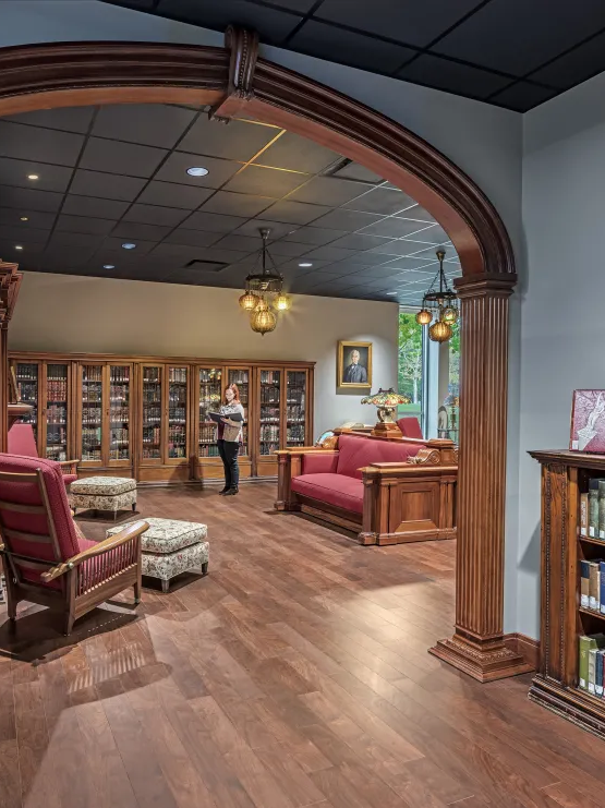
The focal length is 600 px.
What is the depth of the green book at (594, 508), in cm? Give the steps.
Edges: (594, 479), (593, 537)
Actual size ≈ 27.6 cm
Size in pixels = √((594 - 593)² + (537 - 479)²) = 58 px
Depth = focal length · actual size / size in pixels = 600 · 27.6 / 58 = 285.5 cm
